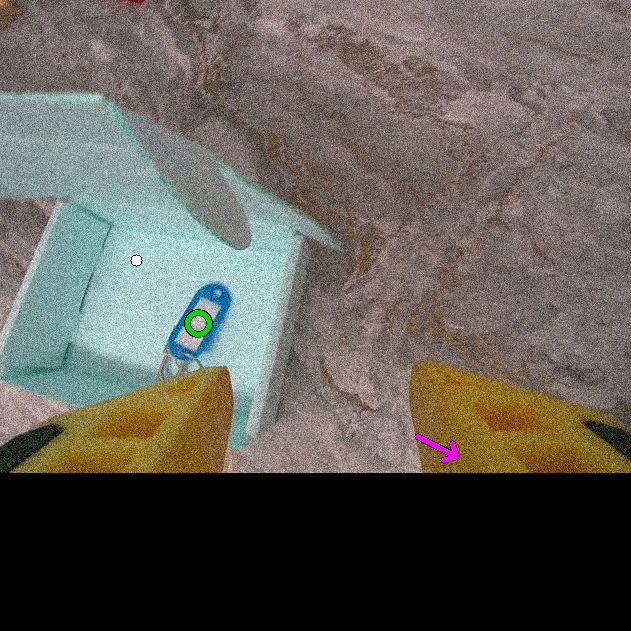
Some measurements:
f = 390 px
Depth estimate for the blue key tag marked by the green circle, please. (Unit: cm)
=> 23.1 cm
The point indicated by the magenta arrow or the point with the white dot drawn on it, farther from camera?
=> the point with the white dot drawn on it
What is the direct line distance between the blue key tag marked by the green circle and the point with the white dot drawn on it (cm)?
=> 6.8 cm
